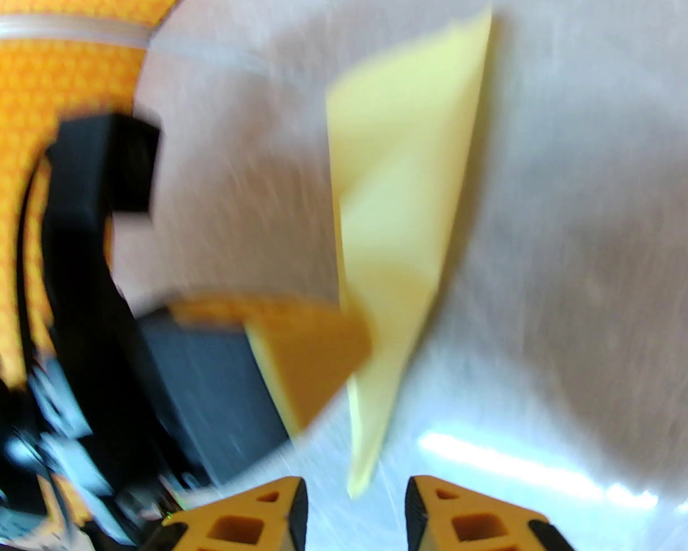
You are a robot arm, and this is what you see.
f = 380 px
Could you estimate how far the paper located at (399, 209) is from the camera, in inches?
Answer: 5.6 inches from the camera.
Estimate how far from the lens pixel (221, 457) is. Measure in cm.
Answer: 9.9 centimetres.
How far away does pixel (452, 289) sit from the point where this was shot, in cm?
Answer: I'd say 13.0 centimetres.
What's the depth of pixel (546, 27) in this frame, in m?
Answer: Pixel (546, 27) sits about 0.097 metres away.
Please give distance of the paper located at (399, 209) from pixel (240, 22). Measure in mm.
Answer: Close to 241 millimetres.
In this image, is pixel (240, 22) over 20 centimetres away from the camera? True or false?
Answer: True.
